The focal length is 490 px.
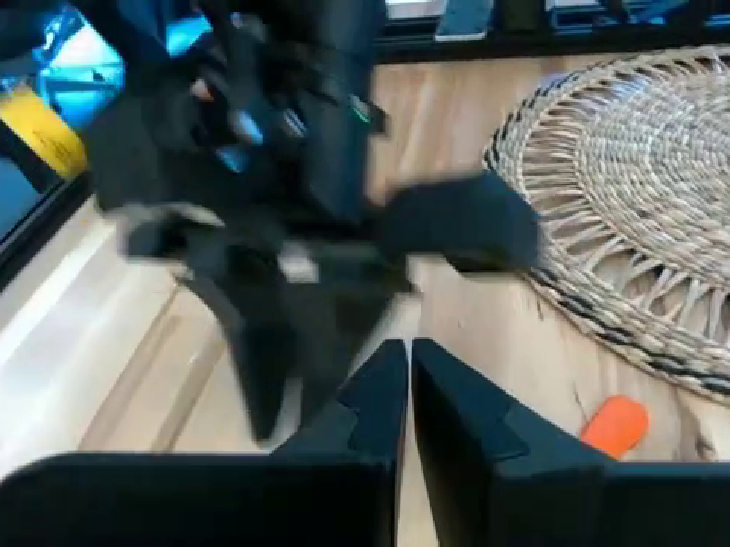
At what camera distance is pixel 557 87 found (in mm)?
442

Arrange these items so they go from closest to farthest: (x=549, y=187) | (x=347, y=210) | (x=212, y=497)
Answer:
1. (x=212, y=497)
2. (x=347, y=210)
3. (x=549, y=187)

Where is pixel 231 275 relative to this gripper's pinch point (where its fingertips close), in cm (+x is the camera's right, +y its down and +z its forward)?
(-5.8, -1.9, 6.6)

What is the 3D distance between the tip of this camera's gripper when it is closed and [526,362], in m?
0.17

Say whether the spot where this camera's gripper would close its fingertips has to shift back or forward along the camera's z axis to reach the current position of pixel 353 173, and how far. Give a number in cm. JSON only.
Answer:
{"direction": "forward", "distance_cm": 4.2}

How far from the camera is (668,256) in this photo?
0.29 meters

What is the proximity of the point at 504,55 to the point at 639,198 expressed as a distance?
0.24 meters

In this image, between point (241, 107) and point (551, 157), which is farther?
point (551, 157)

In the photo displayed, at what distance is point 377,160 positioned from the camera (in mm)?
410

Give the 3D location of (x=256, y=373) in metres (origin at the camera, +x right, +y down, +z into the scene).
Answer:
(-0.040, 0.037, 0.183)

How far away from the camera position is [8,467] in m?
0.26

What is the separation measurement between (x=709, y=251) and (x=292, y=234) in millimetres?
254

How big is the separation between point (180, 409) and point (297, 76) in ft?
0.64

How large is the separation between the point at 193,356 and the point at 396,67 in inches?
14.88

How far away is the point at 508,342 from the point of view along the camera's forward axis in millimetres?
265

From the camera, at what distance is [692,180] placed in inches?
12.97

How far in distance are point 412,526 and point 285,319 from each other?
4.20 inches

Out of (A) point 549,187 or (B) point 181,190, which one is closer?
(B) point 181,190

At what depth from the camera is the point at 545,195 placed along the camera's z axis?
13.55 inches

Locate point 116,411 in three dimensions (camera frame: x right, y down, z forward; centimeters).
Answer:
(-13.9, 7.7, 27.2)

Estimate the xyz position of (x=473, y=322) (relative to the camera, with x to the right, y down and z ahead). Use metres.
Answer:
(0.061, 0.028, 0.278)

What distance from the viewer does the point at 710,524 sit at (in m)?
0.04

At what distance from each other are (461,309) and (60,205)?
0.35 meters

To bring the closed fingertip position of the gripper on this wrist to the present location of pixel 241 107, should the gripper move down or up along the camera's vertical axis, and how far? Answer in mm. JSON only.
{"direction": "up", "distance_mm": 72}

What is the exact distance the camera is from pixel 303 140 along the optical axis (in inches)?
5.93

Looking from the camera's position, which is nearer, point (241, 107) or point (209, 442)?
point (241, 107)

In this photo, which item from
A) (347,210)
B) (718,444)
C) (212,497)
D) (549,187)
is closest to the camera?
(212,497)
